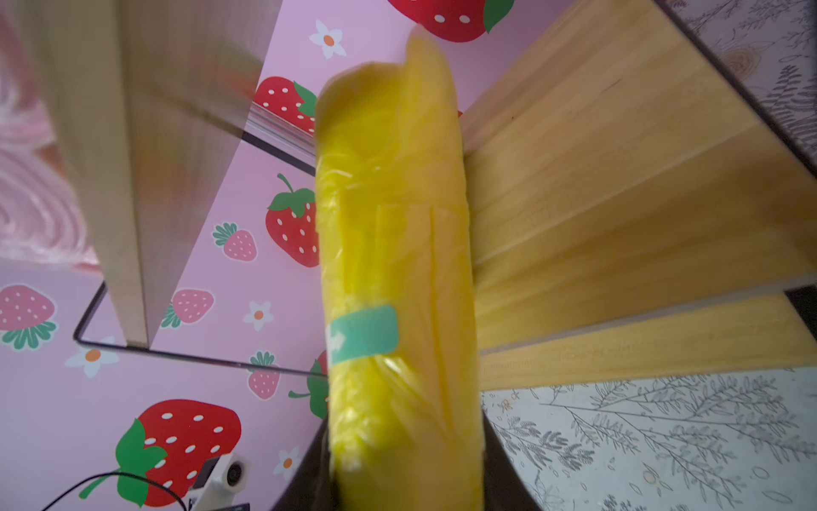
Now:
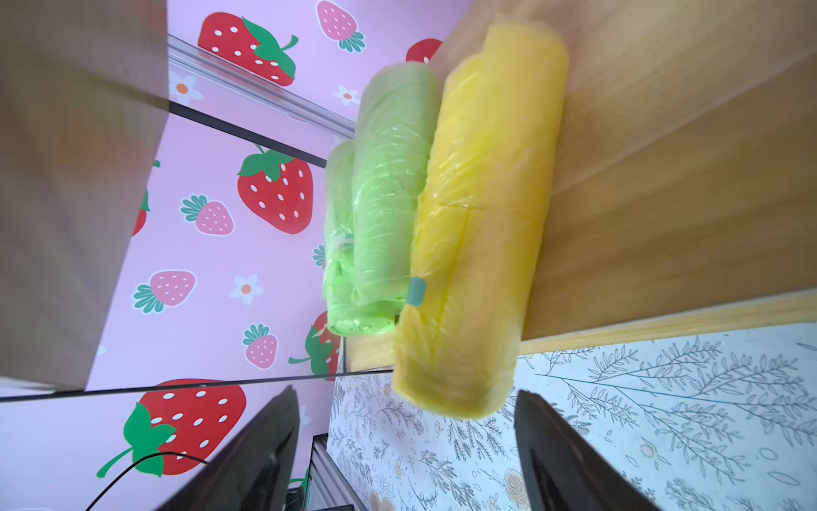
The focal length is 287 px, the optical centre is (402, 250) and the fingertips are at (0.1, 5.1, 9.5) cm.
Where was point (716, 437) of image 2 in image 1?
[713, 458]
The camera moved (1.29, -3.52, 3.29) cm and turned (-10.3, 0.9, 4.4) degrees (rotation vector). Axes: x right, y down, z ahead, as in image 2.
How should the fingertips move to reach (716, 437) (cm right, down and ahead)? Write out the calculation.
In image 1: (713, 458)
Lens distortion: small
Corrected for the turn = (713, 458) rotated by (10.3, -0.9, -4.4) degrees = (686, 365)
Disparity in y = 365 − 437 = -72 px
Pixels from centre = 365 − 250 = 115 px
Depth = (focal length × move down − pixels from centre × move ahead) ÷ disparity = (287 × (-3.52) − 115 × 3.29) ÷ (-72) = (-1010.24 − 378.35) ÷ (-72) = -1388.59 ÷ (-72) = 19.3 cm
Right of the camera ≈ 21.2 cm
Down from the camera ≈ 11.7 cm
From the fingertips = (right, down, depth) − fingertips = (21.2, 11.7, 19.3) − (0.1, 5.1, 9.5) = (21.1, 6.6, 9.8) cm
Would closing now pinch that exact spot? no
